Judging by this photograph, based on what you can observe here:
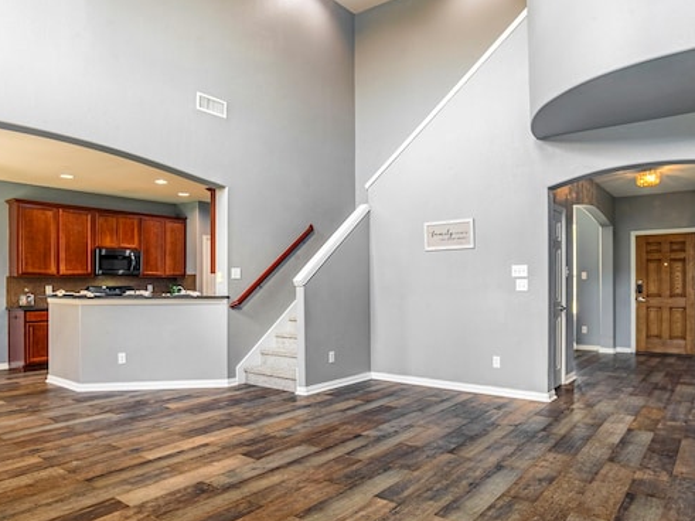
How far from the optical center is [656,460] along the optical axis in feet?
10.1

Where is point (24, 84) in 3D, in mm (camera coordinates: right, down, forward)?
(-2709, -1482, 4340)

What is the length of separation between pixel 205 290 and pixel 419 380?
16.0ft

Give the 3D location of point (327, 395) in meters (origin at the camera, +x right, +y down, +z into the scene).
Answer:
(-0.20, 1.42, 5.10)

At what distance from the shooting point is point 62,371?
5821 millimetres

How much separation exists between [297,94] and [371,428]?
184 inches

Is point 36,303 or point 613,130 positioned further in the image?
point 36,303

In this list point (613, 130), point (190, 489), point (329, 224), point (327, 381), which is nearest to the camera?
point (190, 489)

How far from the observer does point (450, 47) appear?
687 cm

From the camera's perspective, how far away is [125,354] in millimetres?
5548

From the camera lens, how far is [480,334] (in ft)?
17.0

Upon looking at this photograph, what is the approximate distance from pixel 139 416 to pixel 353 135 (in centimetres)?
498

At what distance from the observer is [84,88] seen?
15.5 ft

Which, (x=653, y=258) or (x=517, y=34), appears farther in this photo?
(x=653, y=258)

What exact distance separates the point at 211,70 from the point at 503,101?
332cm

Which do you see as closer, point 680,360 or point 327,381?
point 327,381

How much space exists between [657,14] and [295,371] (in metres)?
4.46

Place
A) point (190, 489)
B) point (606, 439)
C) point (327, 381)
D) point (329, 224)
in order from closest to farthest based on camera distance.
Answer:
point (190, 489), point (606, 439), point (327, 381), point (329, 224)

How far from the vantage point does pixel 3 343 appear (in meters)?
7.30

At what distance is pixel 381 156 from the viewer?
733cm

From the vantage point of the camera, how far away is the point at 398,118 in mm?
7200

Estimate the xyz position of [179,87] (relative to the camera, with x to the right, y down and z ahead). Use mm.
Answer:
(-1820, -1883, 5492)

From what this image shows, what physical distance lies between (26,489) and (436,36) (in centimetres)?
684
